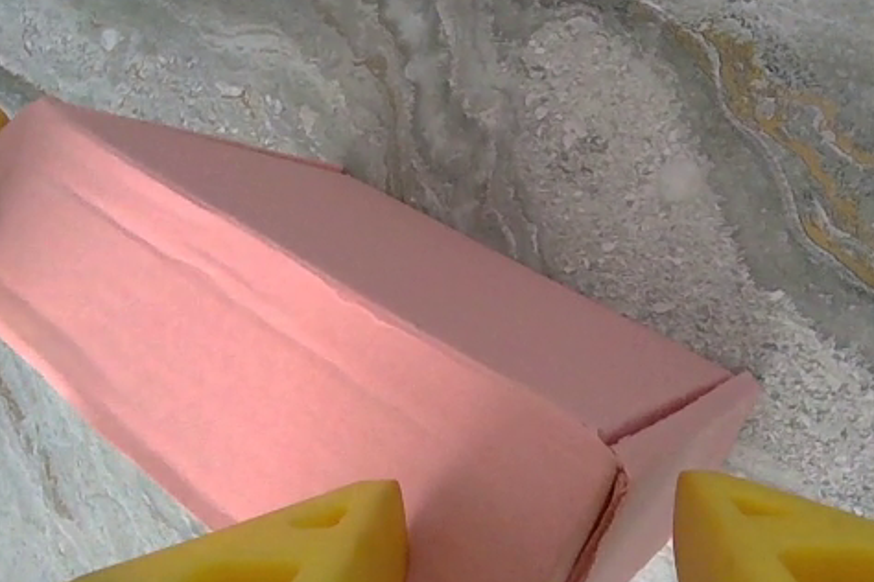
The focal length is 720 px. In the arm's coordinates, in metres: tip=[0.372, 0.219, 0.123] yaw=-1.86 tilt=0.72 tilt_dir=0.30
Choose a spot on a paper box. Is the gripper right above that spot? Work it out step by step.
Paper box: pixel (266, 328)
Where the gripper would land: (541, 510)
Gap right in the image ≈ -0.049 m
Gap up in the image ≈ 0.025 m
Image right, in the arm's axes = (cos(yaw), sin(yaw)) = (cos(-1.86), sin(-1.86)) = (-0.285, -0.958)
Image up, in the arm's axes = (-sin(yaw), cos(yaw)) = (0.958, -0.285)
Move = gap right · image right + gap up · image up = -0.049 · (-0.285, -0.958) + 0.025 · (0.958, -0.285) = (0.038, 0.040) m
New position = tip + move = (0.372, 0.219) + (0.038, 0.040) = (0.410, 0.259) m
Length of the move = √(0.038² + 0.040²) = 0.055 m
Lined up (within 0.02 m)? 0.055 ≥ 0.02, so no
